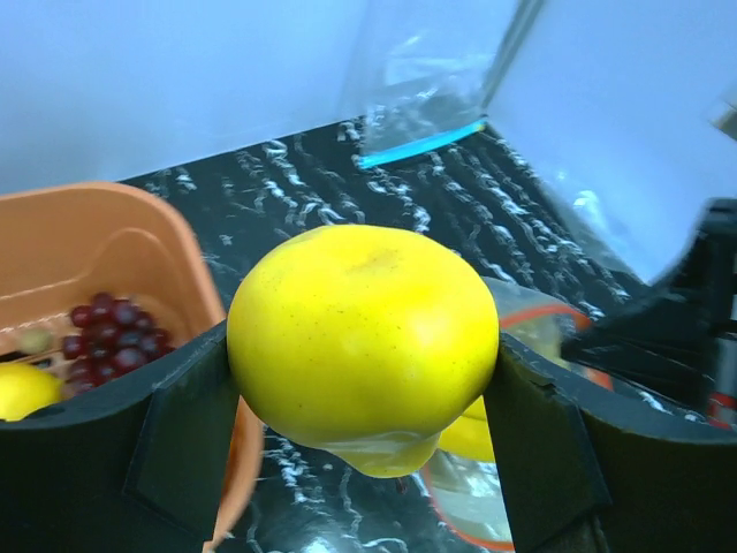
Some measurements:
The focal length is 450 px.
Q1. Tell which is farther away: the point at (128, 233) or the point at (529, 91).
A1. point at (529, 91)

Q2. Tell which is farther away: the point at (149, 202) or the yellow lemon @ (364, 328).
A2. point at (149, 202)

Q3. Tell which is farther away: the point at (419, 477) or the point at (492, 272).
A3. point at (492, 272)

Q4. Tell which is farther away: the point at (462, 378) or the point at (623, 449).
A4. point at (462, 378)

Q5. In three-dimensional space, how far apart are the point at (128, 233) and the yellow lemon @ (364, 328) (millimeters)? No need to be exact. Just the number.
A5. 334

